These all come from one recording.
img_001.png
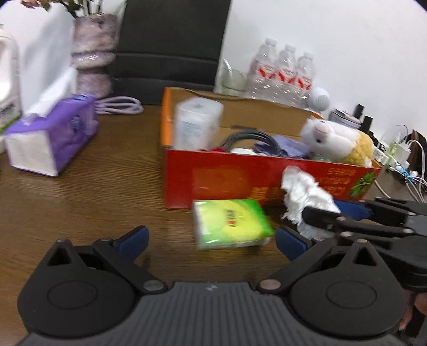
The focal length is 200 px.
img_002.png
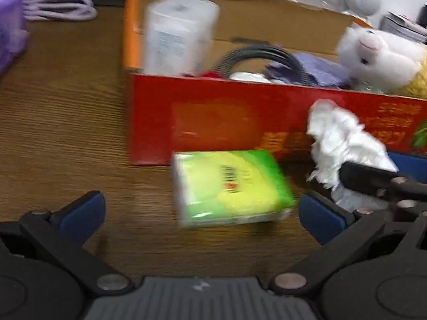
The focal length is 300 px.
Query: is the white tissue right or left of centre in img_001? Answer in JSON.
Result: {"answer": "right"}
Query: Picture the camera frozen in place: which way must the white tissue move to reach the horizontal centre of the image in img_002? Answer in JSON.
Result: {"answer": "left"}
